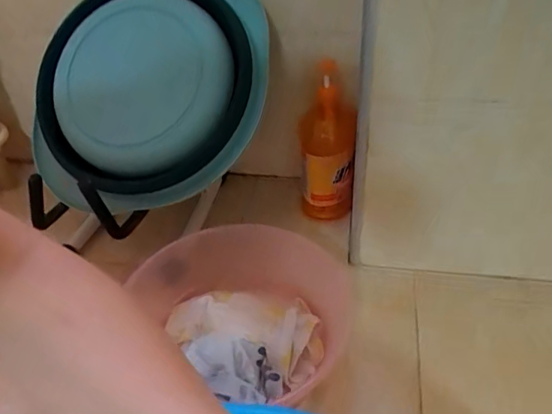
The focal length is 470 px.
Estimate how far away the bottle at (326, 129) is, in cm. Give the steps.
Endpoints: (326, 59), (326, 220)
Actual size ≈ 26.9 cm
Apparent size = 220 − 59 = 161 px
Distance from the camera = focal length × actual size / apparent size = 470 × 26.9 / 161 = 78.5 cm
